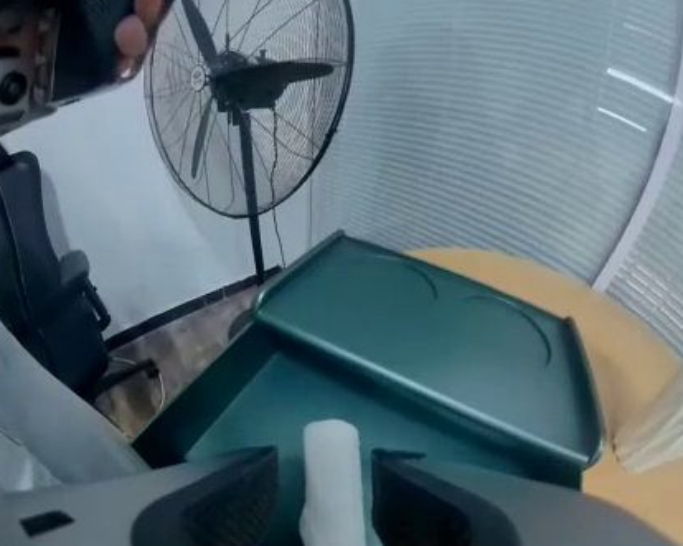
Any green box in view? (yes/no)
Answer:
yes
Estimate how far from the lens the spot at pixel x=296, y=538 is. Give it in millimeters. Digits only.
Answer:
94
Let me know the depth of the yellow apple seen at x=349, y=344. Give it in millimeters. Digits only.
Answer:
not in frame
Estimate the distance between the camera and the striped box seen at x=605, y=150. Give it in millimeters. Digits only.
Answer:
no striped box in view
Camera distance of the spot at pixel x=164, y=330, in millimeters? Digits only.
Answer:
1260
